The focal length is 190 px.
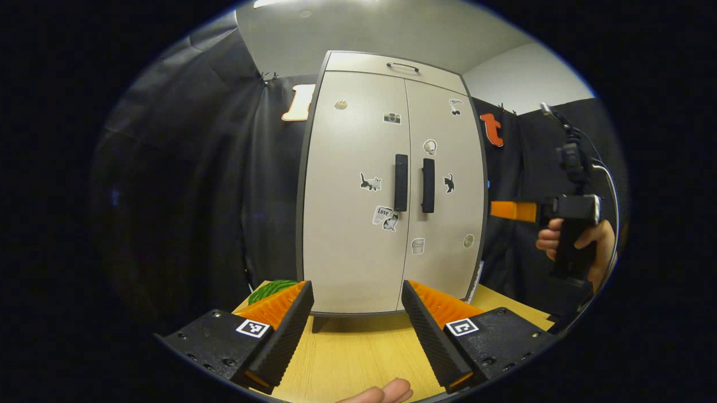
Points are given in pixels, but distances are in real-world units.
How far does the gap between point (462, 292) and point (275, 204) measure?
867mm

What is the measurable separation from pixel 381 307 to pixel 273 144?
895 millimetres

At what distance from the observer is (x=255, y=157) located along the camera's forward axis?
30.63 inches

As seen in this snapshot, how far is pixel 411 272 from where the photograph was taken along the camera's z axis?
438 mm

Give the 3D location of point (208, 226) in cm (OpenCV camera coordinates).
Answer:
(-56.7, 10.5, 51.2)

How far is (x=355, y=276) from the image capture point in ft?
1.389

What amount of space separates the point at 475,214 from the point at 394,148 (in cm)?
31.8

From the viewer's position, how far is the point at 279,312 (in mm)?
87

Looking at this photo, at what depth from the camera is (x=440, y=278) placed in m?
0.447

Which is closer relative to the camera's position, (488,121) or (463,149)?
(463,149)

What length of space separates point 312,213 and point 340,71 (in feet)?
1.592

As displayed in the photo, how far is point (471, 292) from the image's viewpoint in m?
0.481

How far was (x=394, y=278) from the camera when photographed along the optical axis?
0.434 m

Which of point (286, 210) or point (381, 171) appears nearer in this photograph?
point (381, 171)

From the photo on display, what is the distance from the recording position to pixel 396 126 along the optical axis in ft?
1.412

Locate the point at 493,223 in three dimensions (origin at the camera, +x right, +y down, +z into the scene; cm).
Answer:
(78.9, 14.6, 84.4)

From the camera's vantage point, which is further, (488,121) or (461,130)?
(488,121)

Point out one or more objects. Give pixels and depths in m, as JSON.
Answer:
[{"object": "closed shoe cabinet", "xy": [391, 189], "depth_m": 0.425}]
